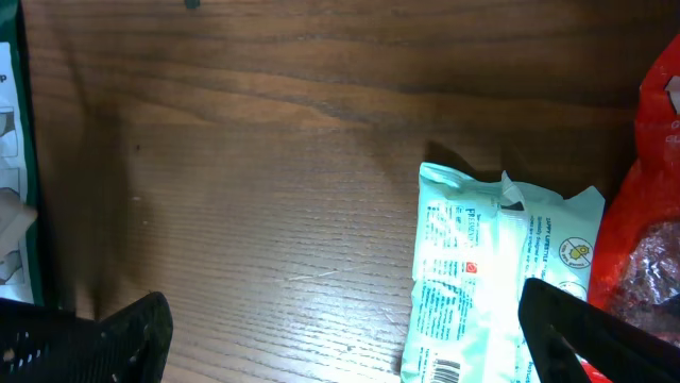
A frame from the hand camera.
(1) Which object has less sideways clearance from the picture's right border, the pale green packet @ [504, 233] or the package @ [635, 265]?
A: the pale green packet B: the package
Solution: B
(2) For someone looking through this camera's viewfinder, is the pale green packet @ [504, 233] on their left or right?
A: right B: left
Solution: A
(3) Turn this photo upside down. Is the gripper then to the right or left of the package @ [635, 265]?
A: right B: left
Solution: A
